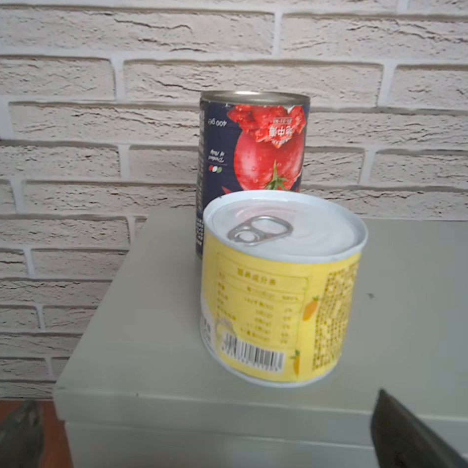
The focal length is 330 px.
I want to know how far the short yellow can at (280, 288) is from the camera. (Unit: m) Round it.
Depth: 0.13m.
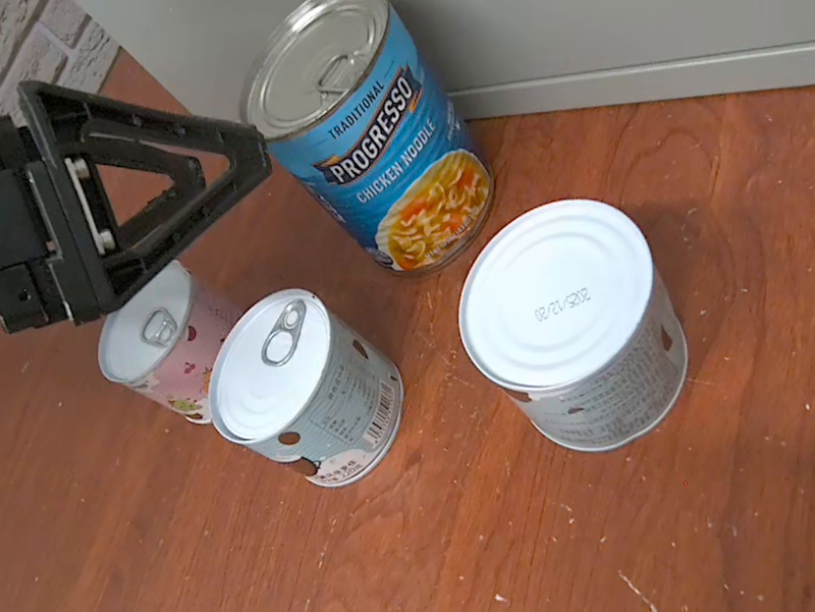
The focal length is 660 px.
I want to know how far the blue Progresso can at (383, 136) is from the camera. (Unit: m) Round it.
Depth: 0.30m.
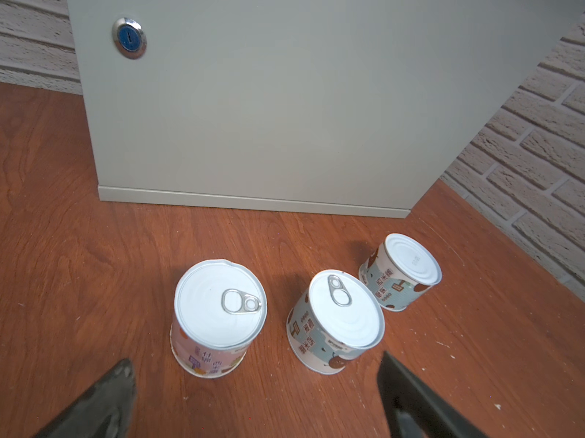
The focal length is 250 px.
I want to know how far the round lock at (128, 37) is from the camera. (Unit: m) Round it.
Depth: 0.21m.
